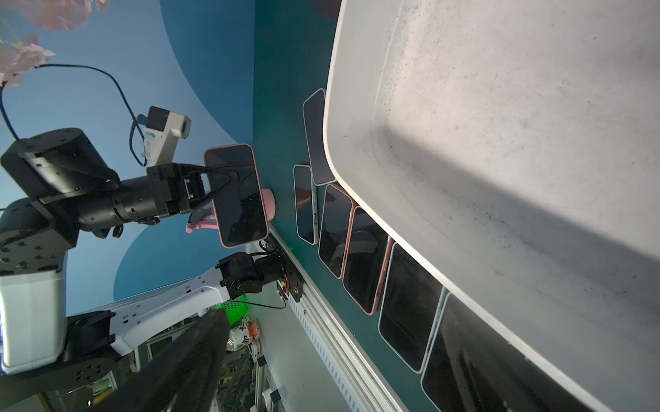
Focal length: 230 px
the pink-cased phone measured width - 0.068 metres
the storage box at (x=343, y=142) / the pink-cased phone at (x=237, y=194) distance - 0.180 metres
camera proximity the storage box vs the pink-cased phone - The storage box
